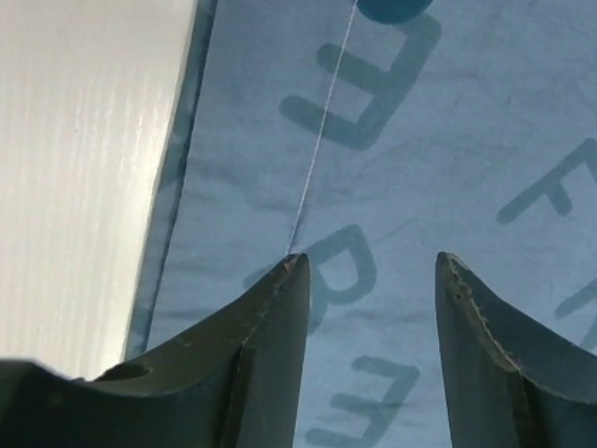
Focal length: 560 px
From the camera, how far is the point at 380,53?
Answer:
It's roughly 7.9 in from the lens.
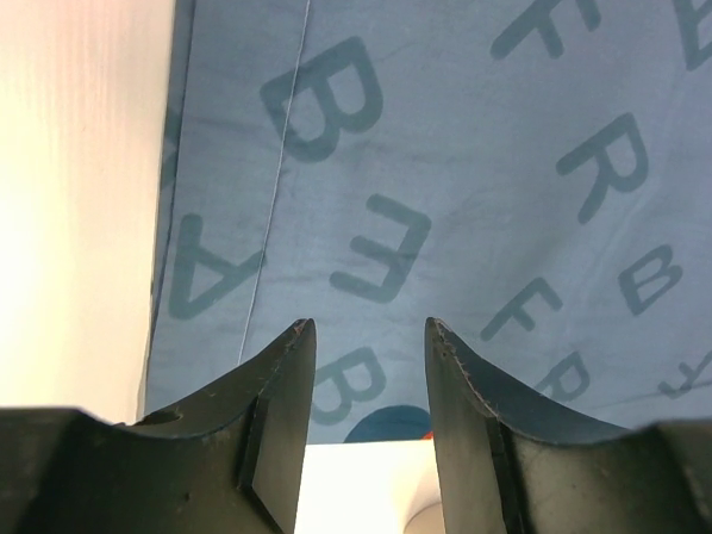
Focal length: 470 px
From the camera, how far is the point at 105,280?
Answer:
It's roughly 9.4 in from the lens.
